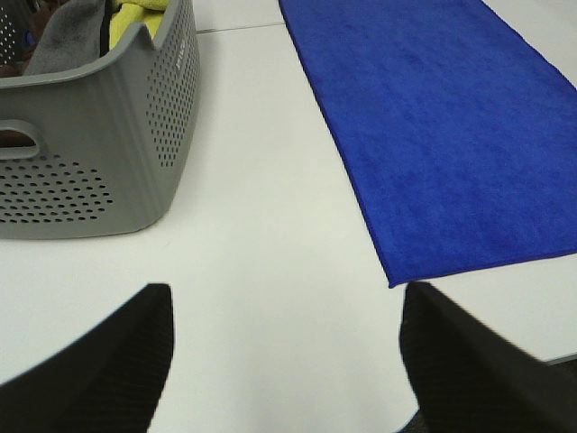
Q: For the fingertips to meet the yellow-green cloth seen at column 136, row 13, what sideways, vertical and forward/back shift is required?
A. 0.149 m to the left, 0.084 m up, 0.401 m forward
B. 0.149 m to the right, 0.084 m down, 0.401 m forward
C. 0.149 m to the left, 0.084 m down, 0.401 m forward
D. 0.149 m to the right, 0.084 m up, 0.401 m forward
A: A.
